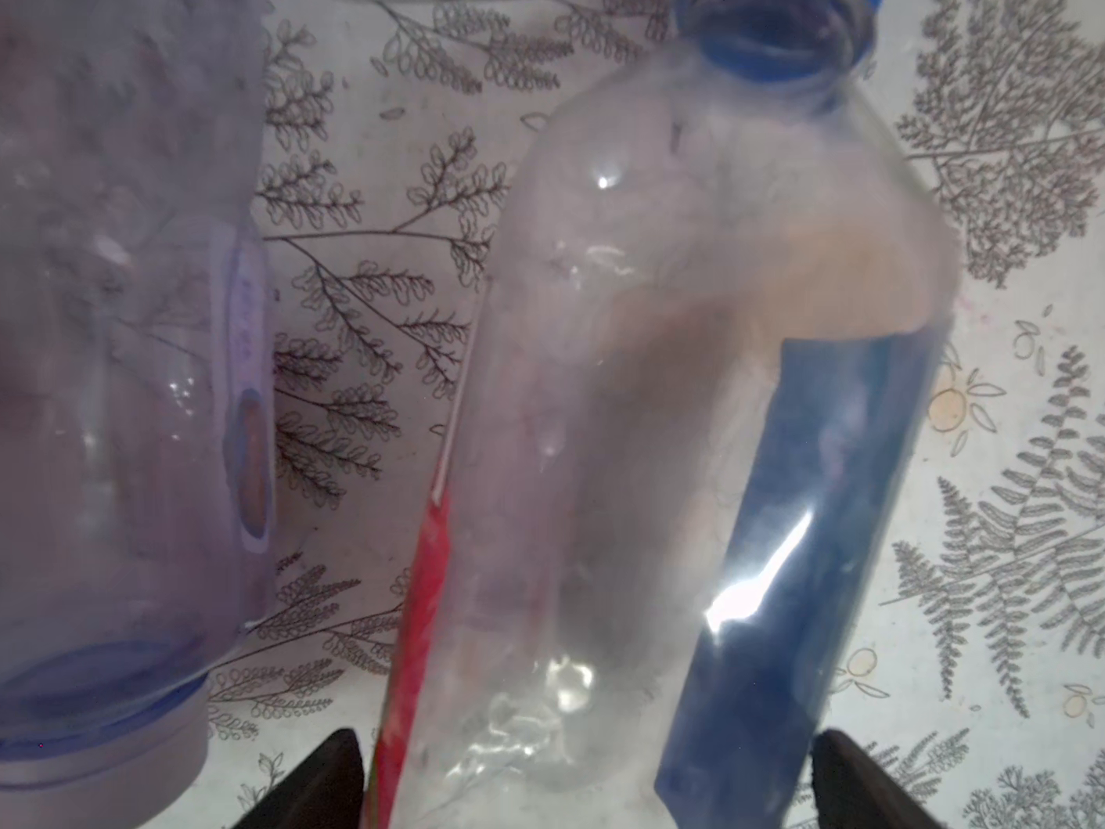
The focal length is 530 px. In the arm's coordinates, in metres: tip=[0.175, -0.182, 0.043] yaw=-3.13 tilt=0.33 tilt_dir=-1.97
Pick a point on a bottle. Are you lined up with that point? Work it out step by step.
Bottle: at (77, 273)
Spot straight below the gripper: (565, 648)
Gap right in the picture ≈ -0.095 m
Gap up in the picture ≈ 0.083 m
Picture right, in the arm's axes = (cos(yaw), sin(yaw)) = (cos(-3.13), sin(-3.13)) = (-1.000, -0.012)
Picture up, in the arm's axes = (-sin(yaw), cos(yaw)) = (0.012, -1.000)
Move = gap right × picture right + gap up × picture up = -0.095 × (-1.000, -0.012) + 0.083 × (0.012, -1.000) = (0.096, -0.082) m
Target = tip + move = (0.175, -0.182) + (0.096, -0.082) = (0.271, -0.264) m
Distance to move = √(0.096² + (-0.082)²) = 0.126 m
Lined up (within 0.02 m)? 0.126 ≥ 0.02, so no
